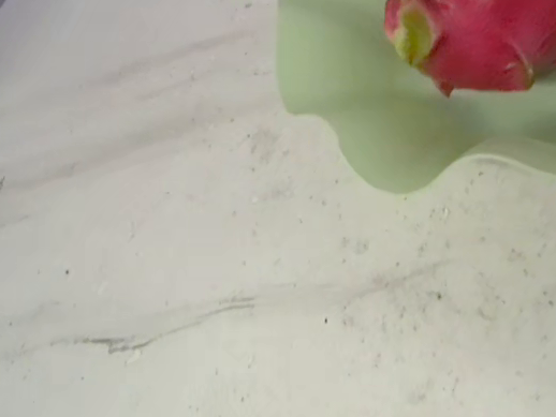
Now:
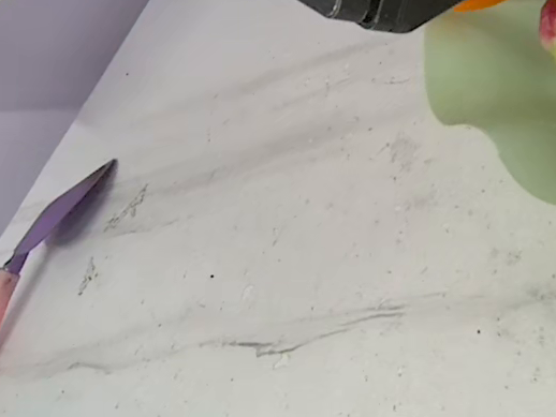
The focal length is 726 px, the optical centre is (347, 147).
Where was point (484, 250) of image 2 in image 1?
[334, 240]
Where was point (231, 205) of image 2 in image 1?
[89, 198]
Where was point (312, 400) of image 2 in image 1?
[162, 395]
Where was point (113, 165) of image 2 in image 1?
out of view
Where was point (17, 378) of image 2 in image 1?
out of view
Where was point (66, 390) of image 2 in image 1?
out of view
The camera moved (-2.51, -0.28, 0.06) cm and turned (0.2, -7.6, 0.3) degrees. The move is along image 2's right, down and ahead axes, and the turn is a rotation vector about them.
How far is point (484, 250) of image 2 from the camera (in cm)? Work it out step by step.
Same point in image 1: (334, 240)
Lens distortion: small, but non-square pixels can throw off triangulation
Depth ≈ 34.3 cm
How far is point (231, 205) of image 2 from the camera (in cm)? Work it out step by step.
Same point in image 1: (89, 198)
Lens distortion: small
Corrected for the turn = (89, 198) rotated by (-0.2, 7.6, -0.3) degrees = (193, 200)
Shift in x = 193 - 231 = -38 px
Pixels from centre = 193 - 347 = -154 px
Depth = (focal length · move right - pixels from centre · move ahead) / shift = (726 · (-2.51) - (-154) · 0.06) / (-38) = (-1822.26 - (-9.24)) / (-38) = -1813.02 / (-38) = 47.7 cm
